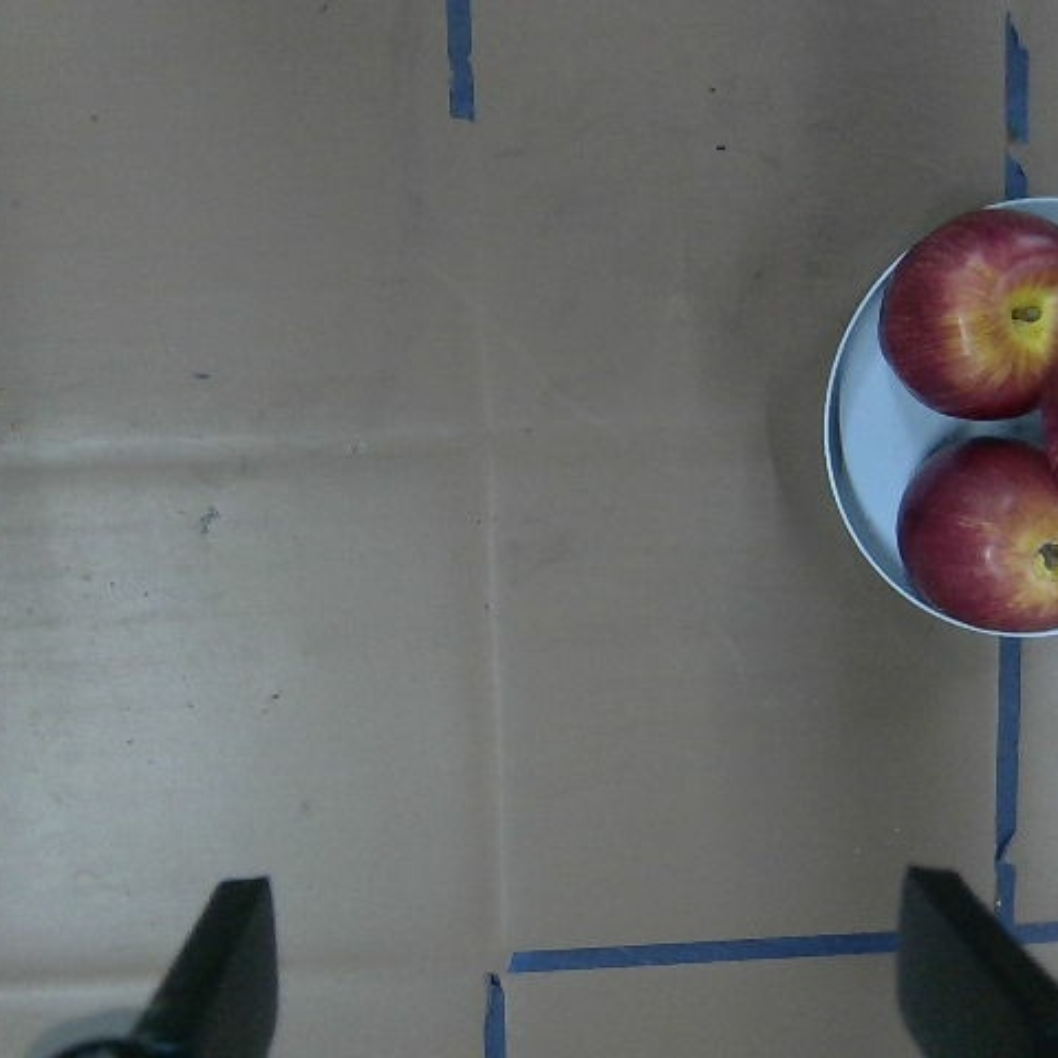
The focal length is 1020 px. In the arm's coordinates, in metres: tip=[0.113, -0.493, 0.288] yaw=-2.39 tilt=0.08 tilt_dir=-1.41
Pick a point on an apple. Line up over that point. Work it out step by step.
Apple: at (992, 296)
Going straight down, the gripper lands at: (511, 640)
Gap right in the picture ≈ 0.170 m
Gap up in the picture ≈ 0.130 m
Picture right, in the arm's axes = (cos(yaw), sin(yaw)) = (cos(-2.39), sin(-2.39)) = (-0.731, -0.683)
Picture up, in the arm's axes = (-sin(yaw), cos(yaw)) = (0.683, -0.731)
Move = gap right × picture right + gap up × picture up = 0.170 × (-0.731, -0.683) + 0.130 × (0.683, -0.731) = (-0.035, -0.211) m
New position = tip + move = (0.113, -0.493) + (-0.035, -0.211) = (0.078, -0.704) m
Distance to move = √((-0.035)² + (-0.211)²) = 0.214 m
Already lined up (within 0.02 m)? 0.214 ≥ 0.02, so no
